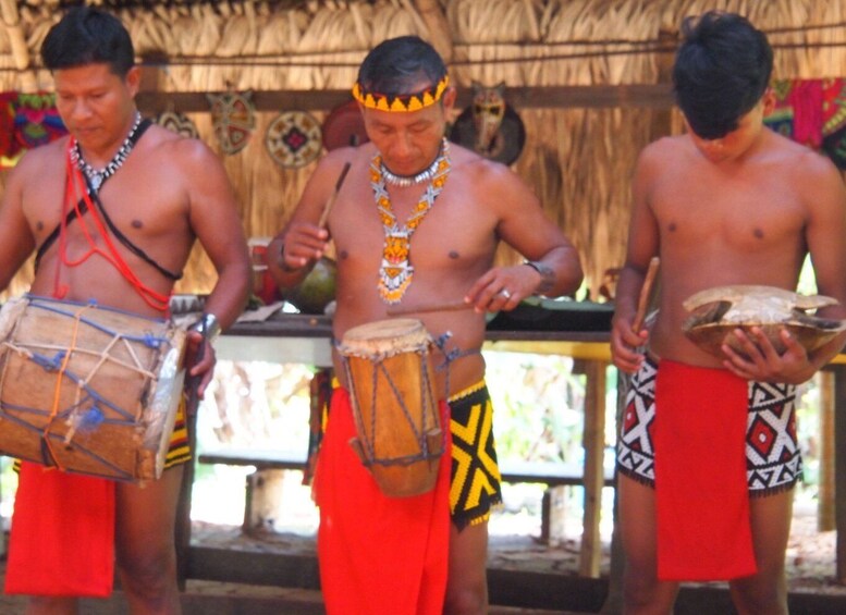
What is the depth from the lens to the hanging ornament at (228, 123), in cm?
682.8
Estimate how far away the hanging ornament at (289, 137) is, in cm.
684.8
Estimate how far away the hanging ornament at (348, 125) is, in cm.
660.9
